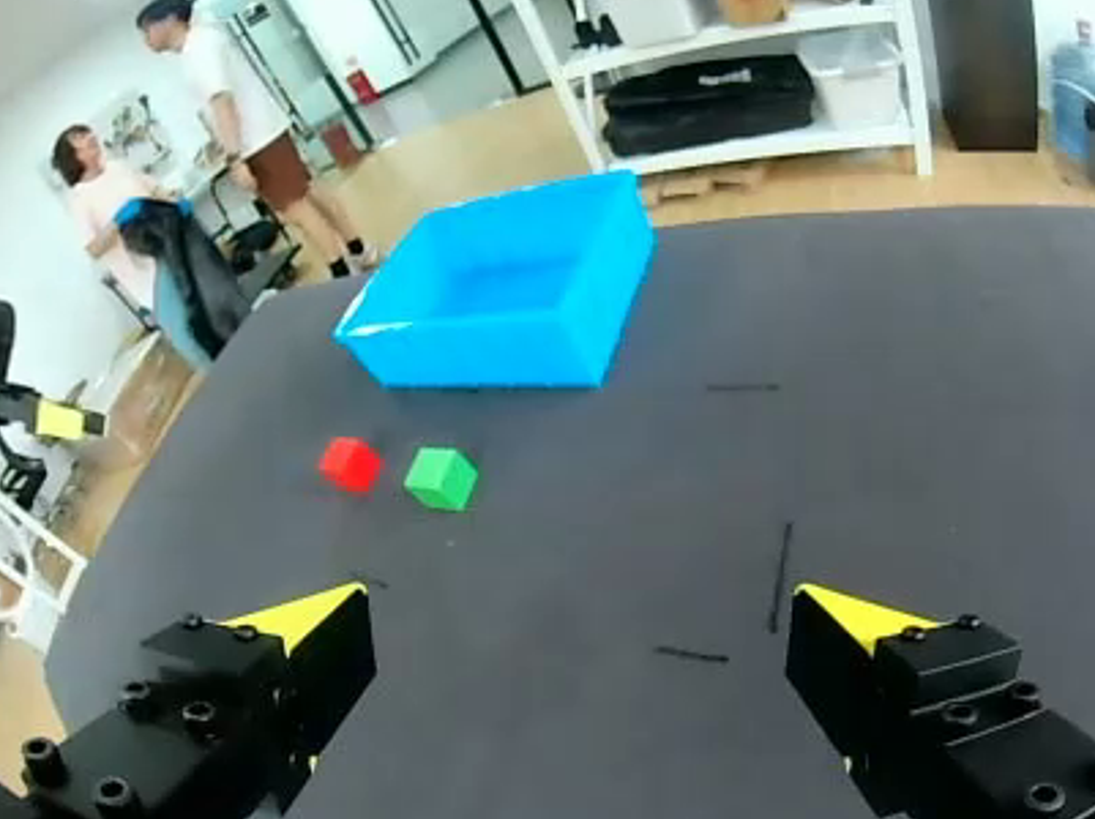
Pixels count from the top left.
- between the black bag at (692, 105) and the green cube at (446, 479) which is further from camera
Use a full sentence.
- Of the black bag at (692, 105) and the green cube at (446, 479), the one sitting further away is the black bag.
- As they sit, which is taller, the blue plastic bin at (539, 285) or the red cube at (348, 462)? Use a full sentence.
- Of the blue plastic bin at (539, 285) and the red cube at (348, 462), the blue plastic bin is taller.
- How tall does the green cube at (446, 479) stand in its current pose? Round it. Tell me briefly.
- The green cube at (446, 479) stands 3cm high.
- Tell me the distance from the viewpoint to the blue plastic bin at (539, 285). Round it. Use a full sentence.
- From the viewpoint of this photo, the blue plastic bin at (539, 285) is 50cm away.
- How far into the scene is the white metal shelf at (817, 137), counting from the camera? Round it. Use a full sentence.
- Seen from the camera, the white metal shelf at (817, 137) lies at a depth of 158cm.
